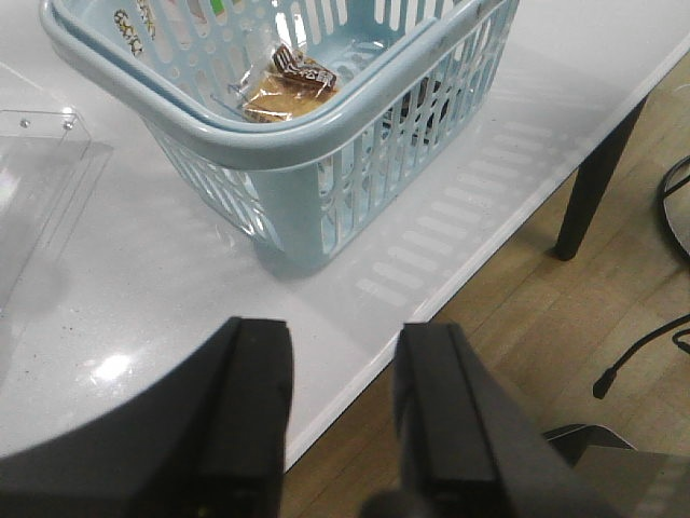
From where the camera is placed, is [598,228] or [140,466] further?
[598,228]

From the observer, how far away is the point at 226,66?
0.457 metres

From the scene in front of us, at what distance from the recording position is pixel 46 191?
0.485 metres

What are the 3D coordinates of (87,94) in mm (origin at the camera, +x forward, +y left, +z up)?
(553, 268, 146)

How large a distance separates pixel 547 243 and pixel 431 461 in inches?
52.30

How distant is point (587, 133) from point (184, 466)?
488mm

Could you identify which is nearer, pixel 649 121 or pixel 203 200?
pixel 203 200

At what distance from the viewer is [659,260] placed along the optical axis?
1268 millimetres

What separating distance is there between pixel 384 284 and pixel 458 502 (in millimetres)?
341

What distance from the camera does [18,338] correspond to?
1.332 ft

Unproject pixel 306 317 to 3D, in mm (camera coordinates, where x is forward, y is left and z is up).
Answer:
(400, 30, -63)

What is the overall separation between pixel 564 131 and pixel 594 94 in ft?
0.189

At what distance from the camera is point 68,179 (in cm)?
49.1

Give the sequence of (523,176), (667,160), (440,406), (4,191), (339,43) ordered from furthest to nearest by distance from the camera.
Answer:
(667,160) > (339,43) > (4,191) > (523,176) > (440,406)

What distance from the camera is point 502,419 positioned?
8.2 cm

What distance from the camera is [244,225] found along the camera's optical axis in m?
0.420

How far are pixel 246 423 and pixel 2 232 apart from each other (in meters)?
0.476

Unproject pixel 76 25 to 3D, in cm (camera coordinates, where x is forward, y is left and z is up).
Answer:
(29.7, 15.0, 11.7)

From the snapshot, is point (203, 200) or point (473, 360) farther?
point (203, 200)

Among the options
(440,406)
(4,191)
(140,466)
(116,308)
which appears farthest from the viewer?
(4,191)

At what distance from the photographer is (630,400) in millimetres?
1098

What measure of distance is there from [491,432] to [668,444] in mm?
1209

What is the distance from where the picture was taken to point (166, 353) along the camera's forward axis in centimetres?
39.2
